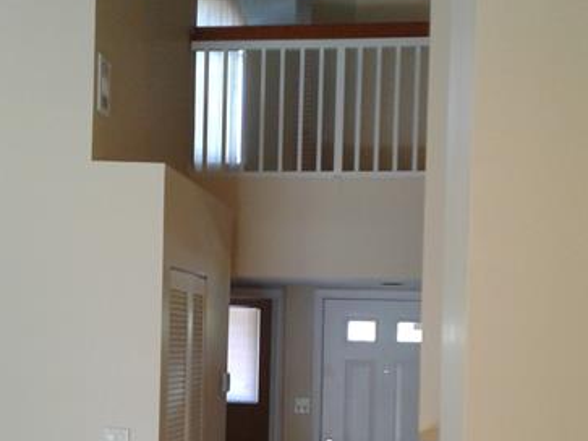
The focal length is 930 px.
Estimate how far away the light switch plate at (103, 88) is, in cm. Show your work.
Edge pixels: (103, 54), (103, 115)
True size ~ 28.1 cm
Size in the image = 115 - 54 = 61 px
Distance from the camera = focal length * true size / size in the image = 930 * 28.1 / 61 = 428.4 cm
